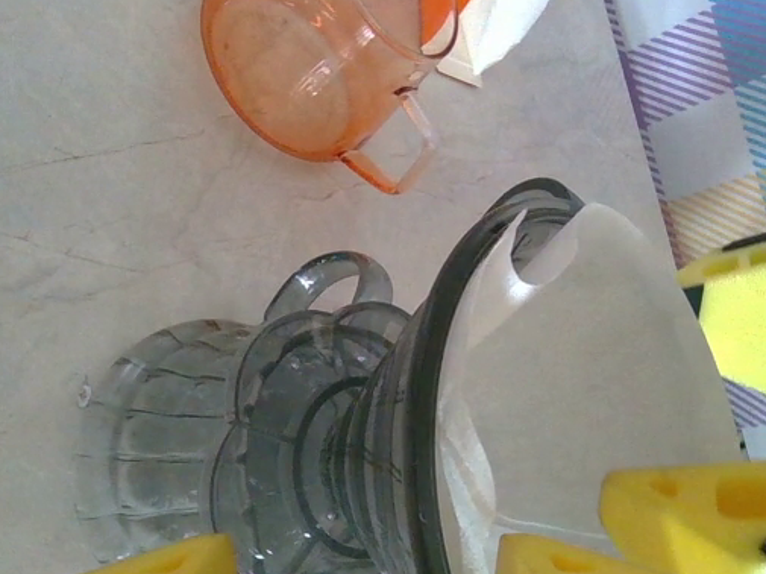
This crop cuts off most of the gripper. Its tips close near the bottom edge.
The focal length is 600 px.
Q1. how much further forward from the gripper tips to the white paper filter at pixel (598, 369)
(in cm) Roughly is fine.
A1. Looks like 5 centimeters.

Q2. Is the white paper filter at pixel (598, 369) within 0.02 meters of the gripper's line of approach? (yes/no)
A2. No.

